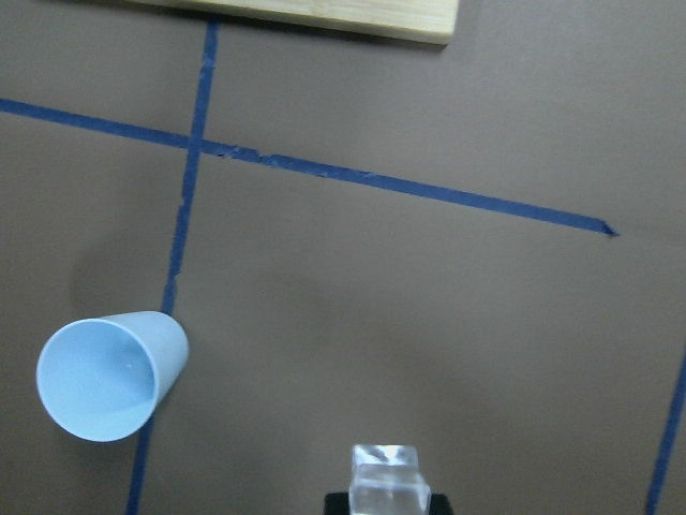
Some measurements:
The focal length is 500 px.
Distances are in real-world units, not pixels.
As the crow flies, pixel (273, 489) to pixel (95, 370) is 16.3 centimeters.
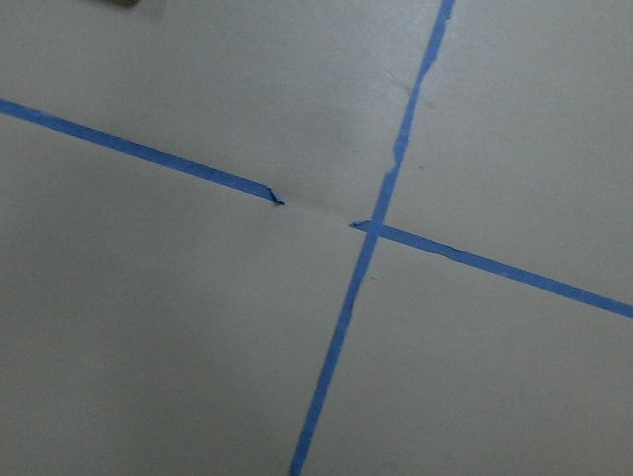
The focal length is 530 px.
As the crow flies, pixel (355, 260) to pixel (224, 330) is 11.2 centimeters.
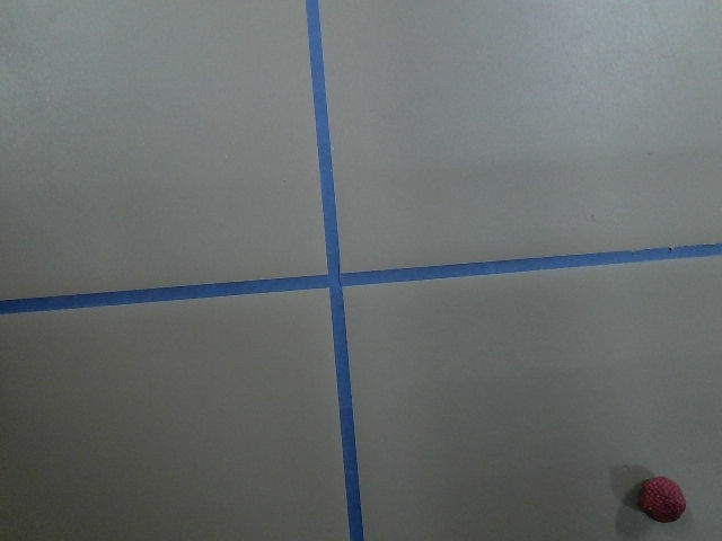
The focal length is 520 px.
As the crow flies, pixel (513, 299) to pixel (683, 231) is 14.9 centimeters.
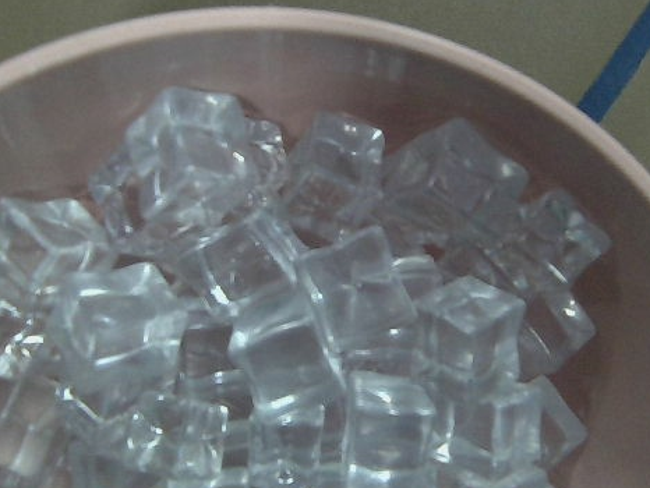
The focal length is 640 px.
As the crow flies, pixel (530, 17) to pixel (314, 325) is 12.7 centimeters.
